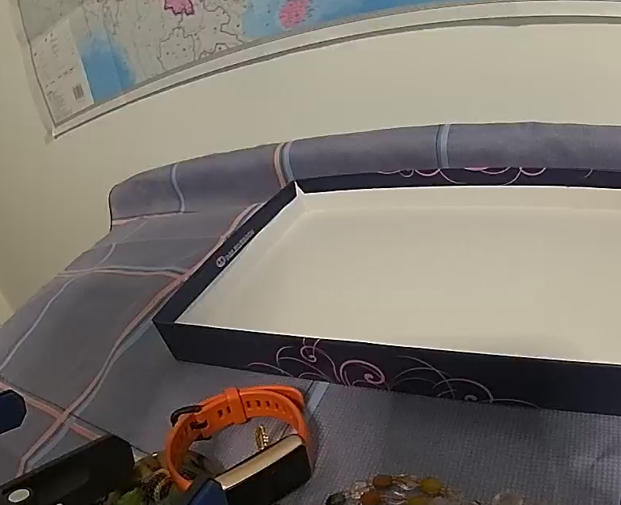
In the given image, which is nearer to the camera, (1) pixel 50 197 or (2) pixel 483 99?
(2) pixel 483 99

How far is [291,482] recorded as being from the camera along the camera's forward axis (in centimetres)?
18.3

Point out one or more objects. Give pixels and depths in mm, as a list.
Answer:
- orange watch [238,413]: 224 mm

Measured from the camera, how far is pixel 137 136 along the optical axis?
0.625 m

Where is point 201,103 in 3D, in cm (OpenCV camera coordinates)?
(-13.3, -17.6, 54.3)

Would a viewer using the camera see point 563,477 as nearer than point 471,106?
Yes

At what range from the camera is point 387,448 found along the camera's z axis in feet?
0.628

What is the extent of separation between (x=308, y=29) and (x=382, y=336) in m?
0.319

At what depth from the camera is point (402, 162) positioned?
0.428m

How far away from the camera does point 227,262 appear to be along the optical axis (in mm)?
347

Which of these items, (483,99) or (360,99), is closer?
(483,99)

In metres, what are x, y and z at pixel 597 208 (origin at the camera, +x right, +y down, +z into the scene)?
(0.195, -0.038, 0.294)

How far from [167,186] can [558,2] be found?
47.8cm

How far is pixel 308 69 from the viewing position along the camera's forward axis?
456mm

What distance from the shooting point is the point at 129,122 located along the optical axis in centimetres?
61.8

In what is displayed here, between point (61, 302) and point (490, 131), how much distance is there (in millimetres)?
426

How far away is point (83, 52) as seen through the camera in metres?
0.596

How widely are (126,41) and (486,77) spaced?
1.435 feet
